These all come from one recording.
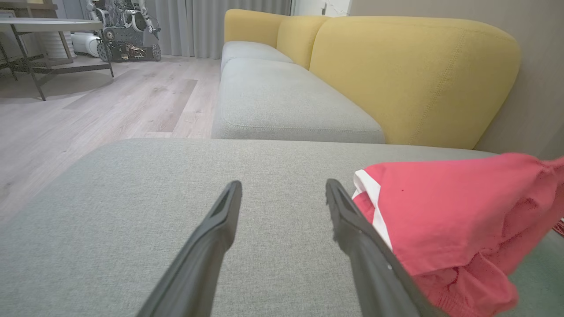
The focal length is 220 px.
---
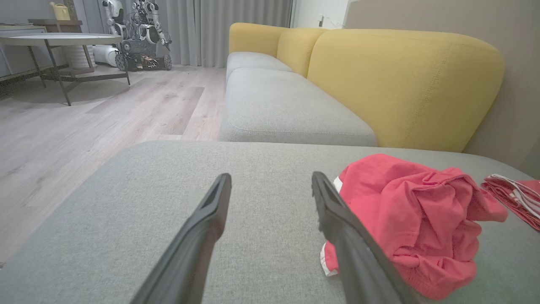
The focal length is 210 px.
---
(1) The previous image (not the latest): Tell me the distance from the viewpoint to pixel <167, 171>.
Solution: About 328 mm from the camera.
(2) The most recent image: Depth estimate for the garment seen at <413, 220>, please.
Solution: The garment seen at <413, 220> sits about 227 mm away.
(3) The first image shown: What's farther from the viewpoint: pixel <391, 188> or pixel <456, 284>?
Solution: The farther one is pixel <391, 188>.
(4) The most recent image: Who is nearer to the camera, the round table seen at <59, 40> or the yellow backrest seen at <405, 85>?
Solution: Closer: the yellow backrest
